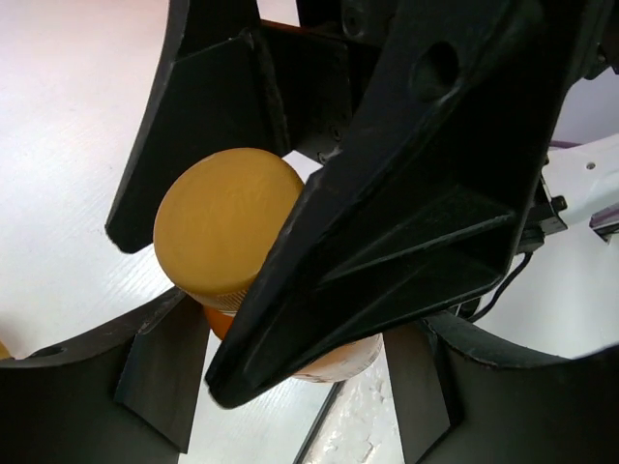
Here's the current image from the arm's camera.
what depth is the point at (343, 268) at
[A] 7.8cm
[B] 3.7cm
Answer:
A
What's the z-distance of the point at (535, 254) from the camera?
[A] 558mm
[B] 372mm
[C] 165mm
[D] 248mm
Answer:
A
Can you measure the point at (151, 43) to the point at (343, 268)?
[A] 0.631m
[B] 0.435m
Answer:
B
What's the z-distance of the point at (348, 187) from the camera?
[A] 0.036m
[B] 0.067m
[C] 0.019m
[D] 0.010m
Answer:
B
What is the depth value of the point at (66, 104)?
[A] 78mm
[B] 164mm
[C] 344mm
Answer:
C
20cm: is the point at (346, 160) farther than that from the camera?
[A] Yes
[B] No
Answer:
B
